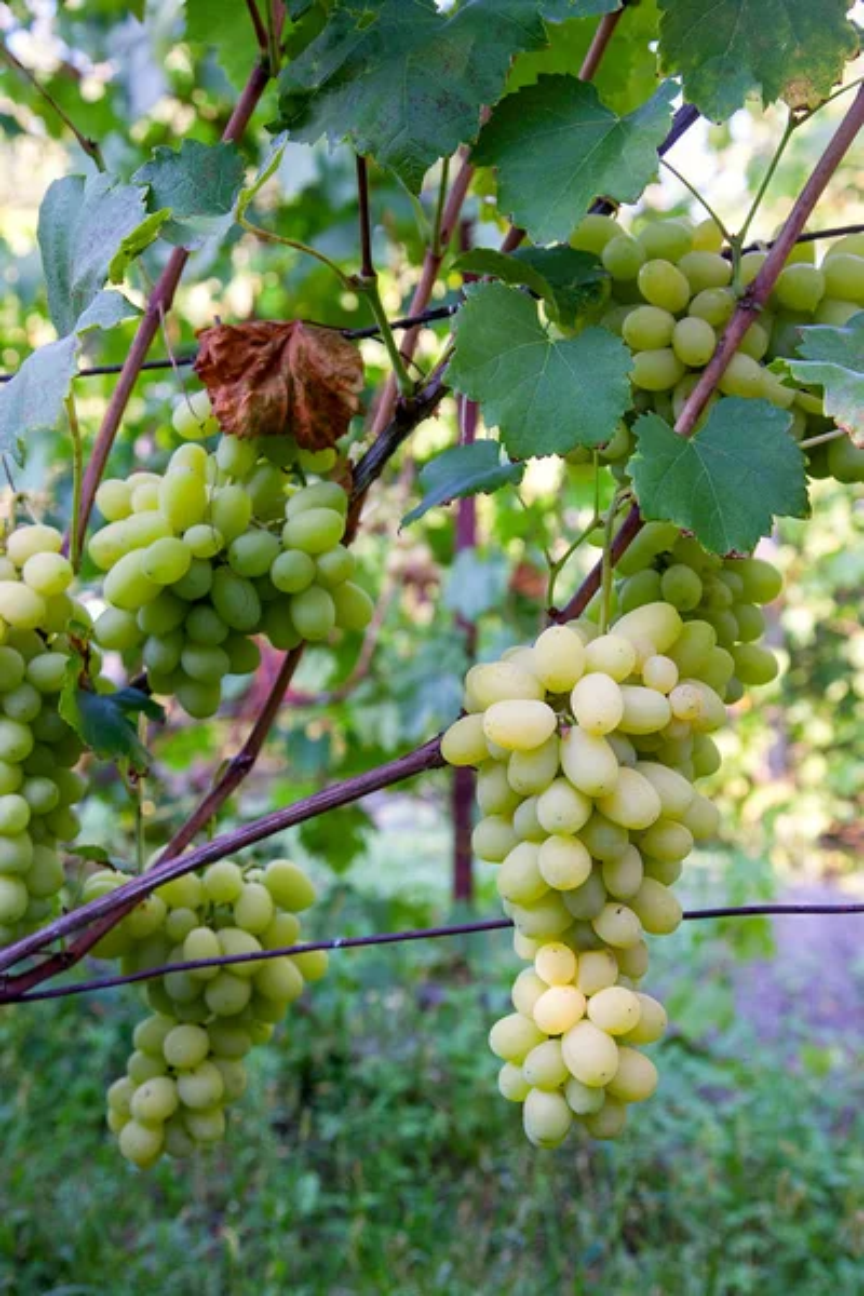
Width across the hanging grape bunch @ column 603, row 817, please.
About 5.0 inches
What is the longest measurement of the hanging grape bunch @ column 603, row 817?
About 11.3 inches
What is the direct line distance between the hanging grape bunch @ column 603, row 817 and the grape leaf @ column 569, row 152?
About 12.5 inches
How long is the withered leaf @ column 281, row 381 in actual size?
About 3.4 inches
